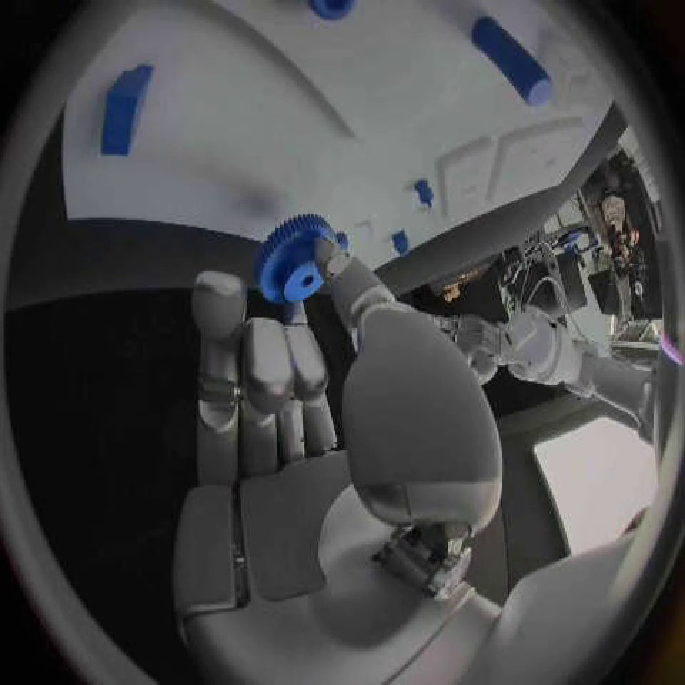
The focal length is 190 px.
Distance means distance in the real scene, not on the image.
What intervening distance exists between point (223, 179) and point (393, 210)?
165 millimetres

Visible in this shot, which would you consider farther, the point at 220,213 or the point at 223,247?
the point at 223,247

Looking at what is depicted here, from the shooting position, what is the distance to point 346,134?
0.091m

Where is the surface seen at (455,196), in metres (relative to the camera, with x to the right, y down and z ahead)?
(0.131, -0.130, 0.166)

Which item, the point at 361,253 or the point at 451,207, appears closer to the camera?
the point at 451,207

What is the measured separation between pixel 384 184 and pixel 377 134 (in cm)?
5.2

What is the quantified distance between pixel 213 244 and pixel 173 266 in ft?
0.164

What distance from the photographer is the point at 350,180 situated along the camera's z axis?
5.13 inches

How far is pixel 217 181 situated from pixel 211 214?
0.028 metres

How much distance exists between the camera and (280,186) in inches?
4.56

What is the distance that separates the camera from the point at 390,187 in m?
0.149

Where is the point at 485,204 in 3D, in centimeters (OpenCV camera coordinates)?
(21.0, -15.6, 19.7)

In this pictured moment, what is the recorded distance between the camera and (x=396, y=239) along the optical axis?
236 mm

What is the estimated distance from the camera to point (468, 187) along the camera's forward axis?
152mm

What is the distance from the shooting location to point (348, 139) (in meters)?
0.095

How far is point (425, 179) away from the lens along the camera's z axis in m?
0.144

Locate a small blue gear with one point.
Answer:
[291, 259]

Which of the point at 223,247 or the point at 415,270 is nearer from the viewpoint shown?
the point at 223,247
